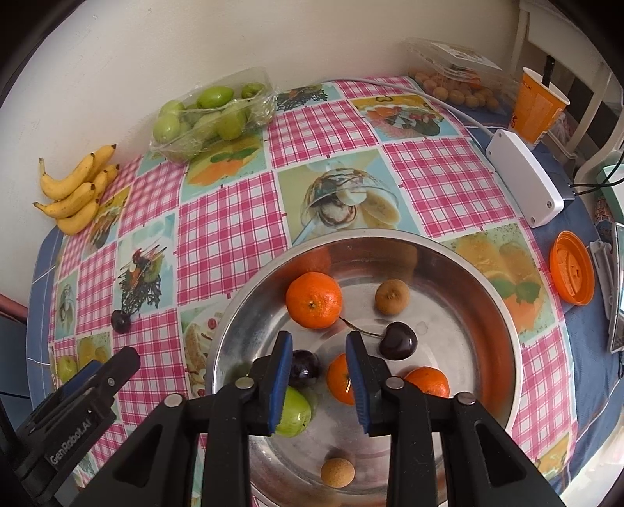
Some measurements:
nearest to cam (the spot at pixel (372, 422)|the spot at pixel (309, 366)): spot at pixel (372, 422)
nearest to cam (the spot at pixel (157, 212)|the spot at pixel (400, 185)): spot at pixel (400, 185)
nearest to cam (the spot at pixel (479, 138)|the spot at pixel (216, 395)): spot at pixel (216, 395)
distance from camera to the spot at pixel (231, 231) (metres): 0.226
